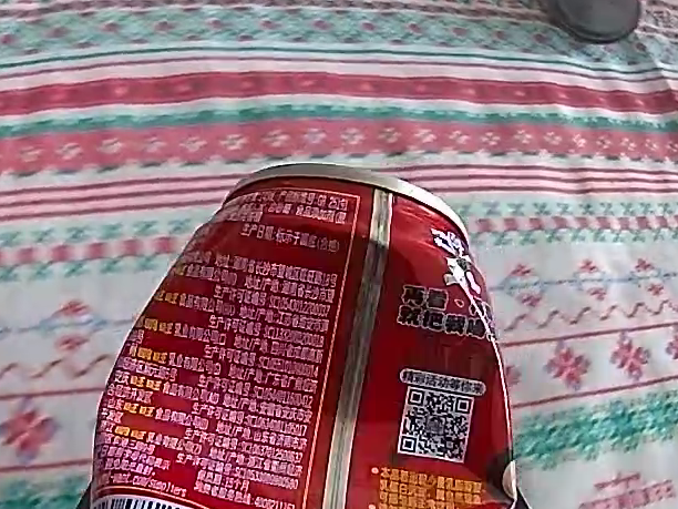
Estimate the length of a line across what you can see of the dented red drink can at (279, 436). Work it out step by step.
Physical span ≈ 5.6 cm
Opposite edges: (98, 408), (507, 473)
Span in the image = sqrt((507 - 98)^2 + (473 - 408)^2) = 414 px
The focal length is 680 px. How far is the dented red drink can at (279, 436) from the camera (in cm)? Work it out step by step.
Distance = focal length * physical span / span in the image = 680 * 5.6 / 414 = 9.2 cm
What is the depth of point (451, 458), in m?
0.09
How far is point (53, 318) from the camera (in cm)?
19.0
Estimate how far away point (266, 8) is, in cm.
26.6
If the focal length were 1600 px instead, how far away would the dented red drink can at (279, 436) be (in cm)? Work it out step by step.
Distance = focal length * physical span / span in the image = 1600 * 5.6 / 414 = 21.6 cm
